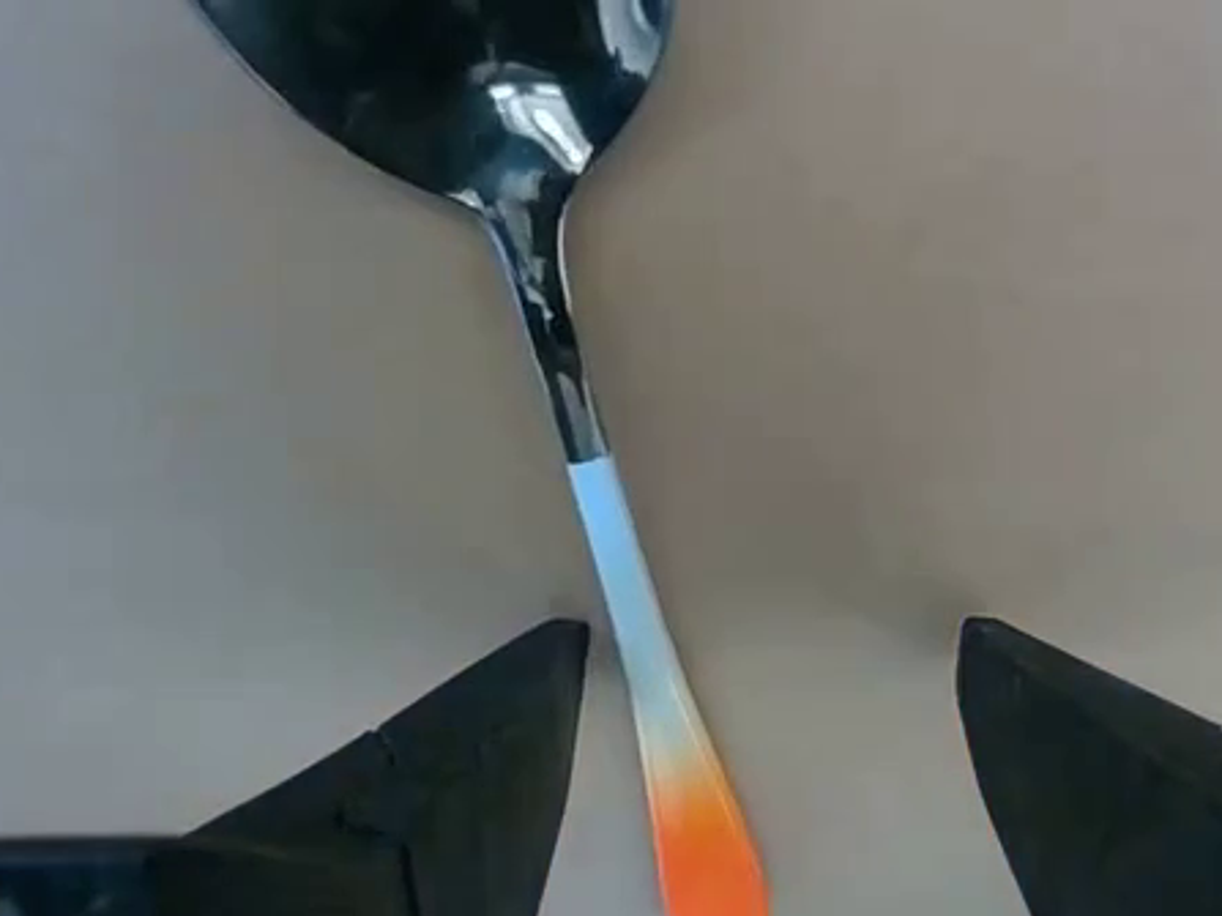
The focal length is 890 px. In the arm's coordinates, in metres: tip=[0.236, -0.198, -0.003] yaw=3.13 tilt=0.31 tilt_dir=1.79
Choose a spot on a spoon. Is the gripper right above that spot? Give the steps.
Spoon: pixel (600, 520)
Where the gripper would land: (752, 562)
Error right in the image ~ -0.020 m
Error up in the image ~ 0.012 m
Image right, in the arm's axes = (cos(yaw), sin(yaw)) = (cos(3.13), sin(3.13)) = (-1.000, 0.012)
Image up, in the arm's axes = (-sin(yaw), cos(yaw)) = (-0.012, -1.000)
Move = error right * image right + error up * image up = -0.020 * (-1.000, 0.012) + 0.012 * (-0.012, -1.000) = (0.020, -0.012) m
New position = tip + move = (0.236, -0.198) + (0.020, -0.012) = (0.256, -0.210) m
Distance to move = sqrt(0.020**2 + (-0.012)**2) = 0.023 m
Lined up (within 0.02 m)? 0.023 >= 0.02, so no
